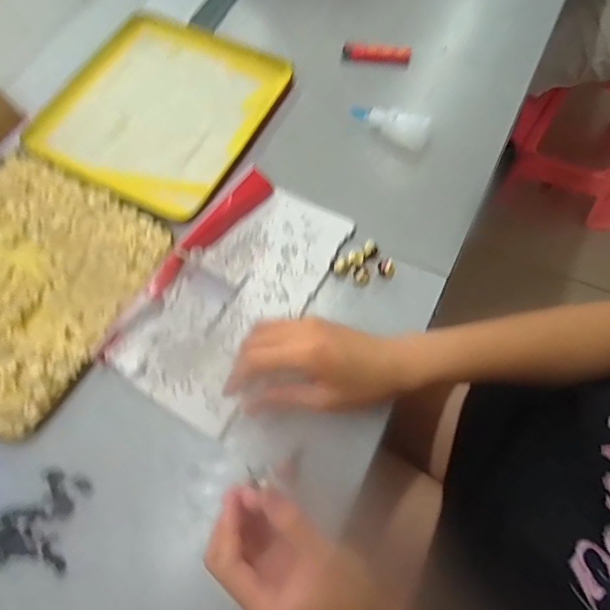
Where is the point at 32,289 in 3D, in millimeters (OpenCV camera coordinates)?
(-263, -15, 438)

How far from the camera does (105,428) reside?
0.40 m

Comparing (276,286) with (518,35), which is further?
(518,35)

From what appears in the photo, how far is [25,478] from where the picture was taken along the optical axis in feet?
1.24

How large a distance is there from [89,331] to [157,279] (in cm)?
7.7

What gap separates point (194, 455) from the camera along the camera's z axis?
37.9cm

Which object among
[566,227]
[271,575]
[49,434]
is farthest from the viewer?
[566,227]

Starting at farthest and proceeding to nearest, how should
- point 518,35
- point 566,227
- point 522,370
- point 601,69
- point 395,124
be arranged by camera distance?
point 566,227, point 601,69, point 518,35, point 395,124, point 522,370

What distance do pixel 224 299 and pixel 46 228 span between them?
0.21m

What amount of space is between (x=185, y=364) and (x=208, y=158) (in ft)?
0.78

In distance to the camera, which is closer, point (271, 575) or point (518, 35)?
point (271, 575)

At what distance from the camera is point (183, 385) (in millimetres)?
402

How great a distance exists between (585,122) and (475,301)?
20.46 inches

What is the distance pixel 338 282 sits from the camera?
42.6 centimetres

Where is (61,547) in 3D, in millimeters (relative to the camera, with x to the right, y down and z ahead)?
(-192, 191, 359)

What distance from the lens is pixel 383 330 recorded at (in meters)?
0.40

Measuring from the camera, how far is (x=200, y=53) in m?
0.54

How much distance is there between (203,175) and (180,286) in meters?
0.14

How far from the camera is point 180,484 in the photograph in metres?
0.37

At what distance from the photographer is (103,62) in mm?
545

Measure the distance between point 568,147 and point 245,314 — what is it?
39.35 inches

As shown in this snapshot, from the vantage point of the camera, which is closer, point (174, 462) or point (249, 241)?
point (174, 462)

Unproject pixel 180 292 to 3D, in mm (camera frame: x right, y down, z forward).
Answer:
(-117, -12, 425)
